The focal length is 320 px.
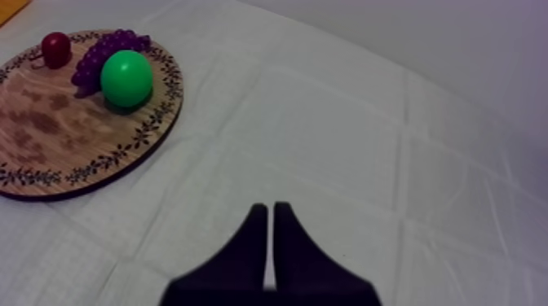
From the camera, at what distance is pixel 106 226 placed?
0.252 meters

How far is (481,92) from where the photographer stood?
1.894 feet

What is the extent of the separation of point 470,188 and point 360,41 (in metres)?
0.354

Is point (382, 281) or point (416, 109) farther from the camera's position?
point (416, 109)

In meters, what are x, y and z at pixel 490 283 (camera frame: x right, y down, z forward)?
(0.254, 0.159, 0.304)

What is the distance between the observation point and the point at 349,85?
49.2 centimetres

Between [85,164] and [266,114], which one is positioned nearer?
[85,164]

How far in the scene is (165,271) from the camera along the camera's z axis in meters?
0.243

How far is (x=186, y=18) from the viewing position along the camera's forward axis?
0.513 meters

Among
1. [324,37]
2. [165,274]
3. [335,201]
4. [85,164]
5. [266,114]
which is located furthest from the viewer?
[324,37]

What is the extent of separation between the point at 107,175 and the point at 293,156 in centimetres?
20.5

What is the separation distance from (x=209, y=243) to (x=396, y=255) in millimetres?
190

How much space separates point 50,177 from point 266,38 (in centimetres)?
40.6

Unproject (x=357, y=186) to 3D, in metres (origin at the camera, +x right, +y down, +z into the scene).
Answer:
(0.086, 0.038, 0.359)

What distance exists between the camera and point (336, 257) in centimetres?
29.0

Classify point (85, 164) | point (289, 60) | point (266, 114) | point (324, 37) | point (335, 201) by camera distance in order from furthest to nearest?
point (324, 37) → point (289, 60) → point (266, 114) → point (335, 201) → point (85, 164)

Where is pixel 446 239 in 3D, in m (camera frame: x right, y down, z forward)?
(0.195, 0.103, 0.334)

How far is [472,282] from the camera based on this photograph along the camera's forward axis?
0.985ft

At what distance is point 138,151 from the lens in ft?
1.003

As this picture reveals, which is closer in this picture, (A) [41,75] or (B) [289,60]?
(A) [41,75]

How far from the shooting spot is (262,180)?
0.332 meters

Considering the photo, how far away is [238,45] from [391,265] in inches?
15.61

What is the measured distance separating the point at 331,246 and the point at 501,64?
555mm
